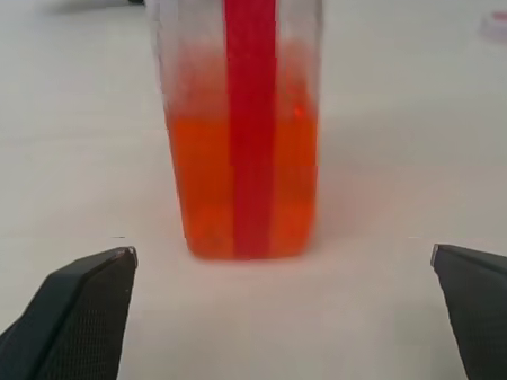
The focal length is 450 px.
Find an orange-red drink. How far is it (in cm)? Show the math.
Position in the image: (247, 187)
Opposite edges: (165, 104), (317, 104)
Size in pixels = 317 - 165 = 152 px
Real size ≈ 4.0 cm
Distance from the camera = focal length × real size / size in pixels = 450 × 4.0 / 152 = 11.8 cm
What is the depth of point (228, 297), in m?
0.13
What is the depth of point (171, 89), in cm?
11.2
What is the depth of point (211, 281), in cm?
13.6
